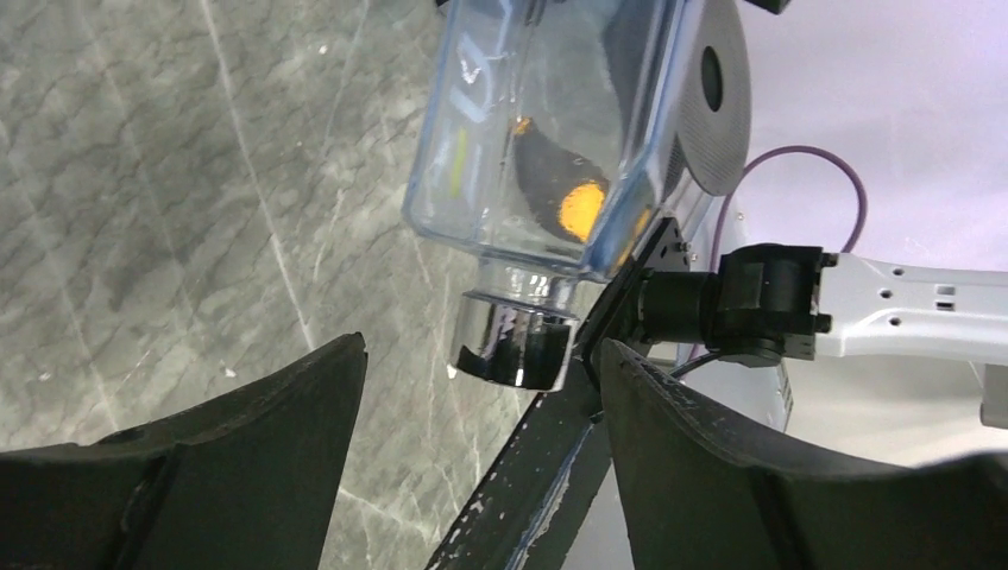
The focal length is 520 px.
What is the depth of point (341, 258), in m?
0.25
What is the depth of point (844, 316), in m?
0.34
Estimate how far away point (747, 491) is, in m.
0.06
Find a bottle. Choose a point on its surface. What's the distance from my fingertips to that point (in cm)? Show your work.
Where the fingertips would meet: pixel (481, 348), depth: about 14.9 cm
Bottle: pixel (554, 154), depth: about 13.8 cm
Forward = object depth - fingertip depth = 13.8 - 14.9 = -1.1 cm
Right of the fingertips: about 2.0 cm
Down from the fingertips: about -5.3 cm
Distance = sqrt(forward^2 + right^2 + down^2) = sqrt((-1.1)^2 + 2.0^2 + (-5.3)^2) = 5.8 cm
